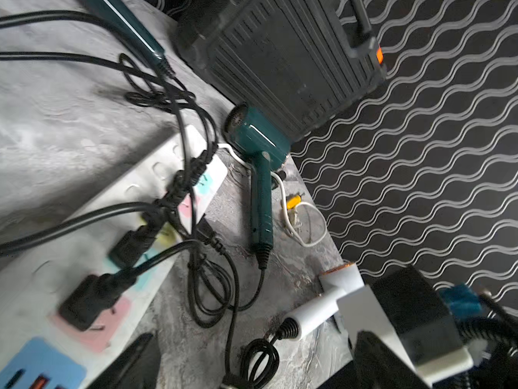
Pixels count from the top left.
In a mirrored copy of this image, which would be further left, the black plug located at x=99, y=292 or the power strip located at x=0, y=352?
the black plug
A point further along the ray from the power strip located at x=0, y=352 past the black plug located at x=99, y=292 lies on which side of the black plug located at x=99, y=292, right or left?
right
